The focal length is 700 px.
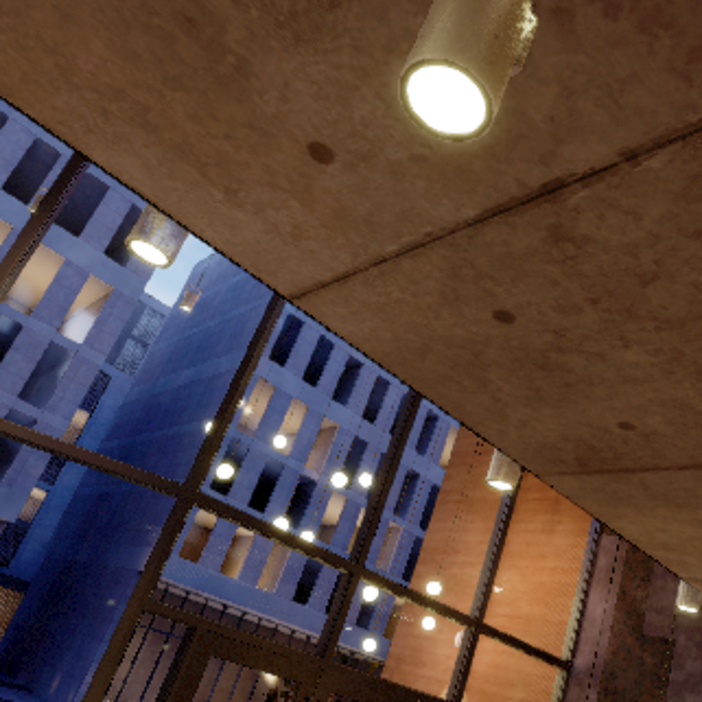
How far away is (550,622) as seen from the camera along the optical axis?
9.72m

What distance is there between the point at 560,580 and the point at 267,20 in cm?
994

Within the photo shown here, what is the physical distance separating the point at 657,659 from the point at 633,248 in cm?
830

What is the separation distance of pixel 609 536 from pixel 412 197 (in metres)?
9.21

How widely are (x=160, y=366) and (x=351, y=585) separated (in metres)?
38.9

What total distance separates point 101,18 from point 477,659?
416 inches

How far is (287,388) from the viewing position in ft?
116

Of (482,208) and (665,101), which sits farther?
(482,208)

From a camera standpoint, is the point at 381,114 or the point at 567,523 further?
the point at 567,523

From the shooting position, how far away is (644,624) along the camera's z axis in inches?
335

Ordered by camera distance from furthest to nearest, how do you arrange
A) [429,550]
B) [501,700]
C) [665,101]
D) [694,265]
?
[429,550] → [501,700] → [694,265] → [665,101]

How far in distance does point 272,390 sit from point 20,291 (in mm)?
12017

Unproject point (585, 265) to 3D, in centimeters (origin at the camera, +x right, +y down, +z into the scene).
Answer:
(64, -23, 186)

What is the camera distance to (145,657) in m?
36.7

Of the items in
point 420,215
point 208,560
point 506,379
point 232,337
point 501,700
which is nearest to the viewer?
point 420,215

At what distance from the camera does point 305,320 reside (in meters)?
36.7

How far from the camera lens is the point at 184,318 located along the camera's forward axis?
46251 millimetres

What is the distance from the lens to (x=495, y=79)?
3.63 feet

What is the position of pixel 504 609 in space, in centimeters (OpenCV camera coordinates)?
(246, 414, 1054)

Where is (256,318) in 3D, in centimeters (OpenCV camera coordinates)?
(-428, -139, 3600)

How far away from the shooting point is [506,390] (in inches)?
104

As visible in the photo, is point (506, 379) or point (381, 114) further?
point (506, 379)

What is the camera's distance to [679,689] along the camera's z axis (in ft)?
25.2
